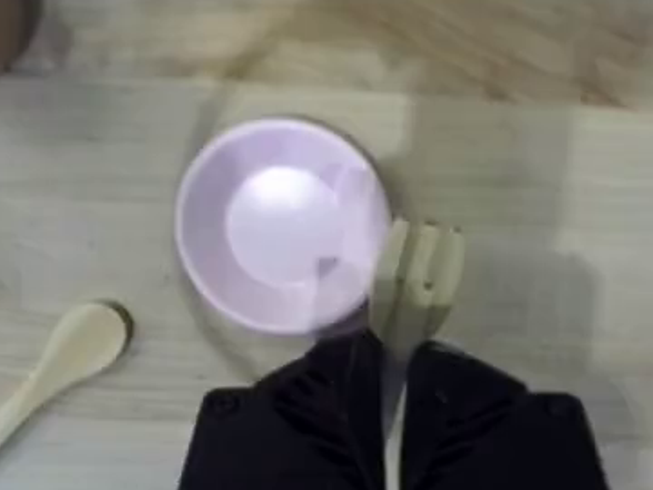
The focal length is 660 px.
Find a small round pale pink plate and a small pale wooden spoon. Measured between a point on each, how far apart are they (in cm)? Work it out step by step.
Small round pale pink plate: pixel (282, 205), depth ≈ 24.7 cm
Small pale wooden spoon: pixel (93, 331), depth ≈ 26.1 cm
Gap across the image ≈ 9.0 cm
Depth gap = 26.1 − 24.7 = 1.4 cm
Distance = √(gap across the image² + depth gap²) = √(9.0² + 1.4²) = 9.1 cm
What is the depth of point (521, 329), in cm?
26.9
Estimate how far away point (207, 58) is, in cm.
23.7
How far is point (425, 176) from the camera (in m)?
0.250
